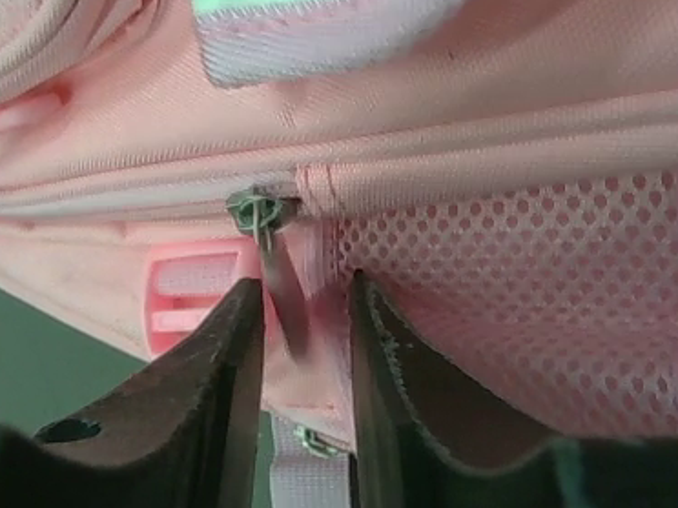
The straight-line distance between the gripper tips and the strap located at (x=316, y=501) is 9.5 cm.
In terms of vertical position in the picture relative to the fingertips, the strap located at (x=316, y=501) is further down.
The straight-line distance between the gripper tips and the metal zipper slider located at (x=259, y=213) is 2.2 cm.
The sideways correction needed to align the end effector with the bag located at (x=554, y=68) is 3.6 cm right.
